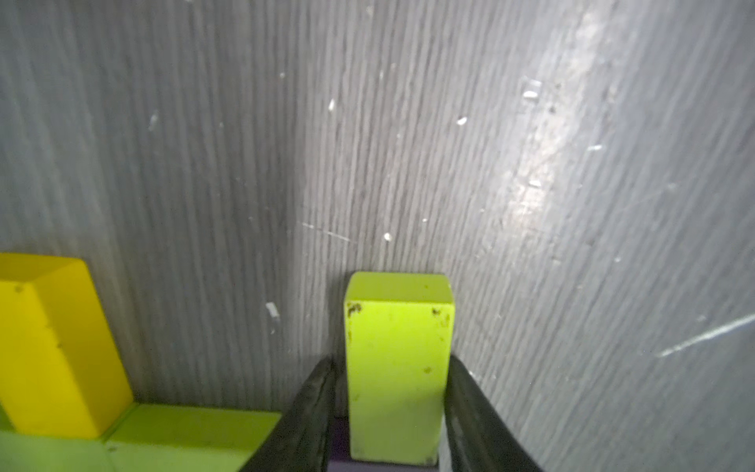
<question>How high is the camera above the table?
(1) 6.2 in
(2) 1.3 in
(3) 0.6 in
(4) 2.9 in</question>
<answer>4</answer>
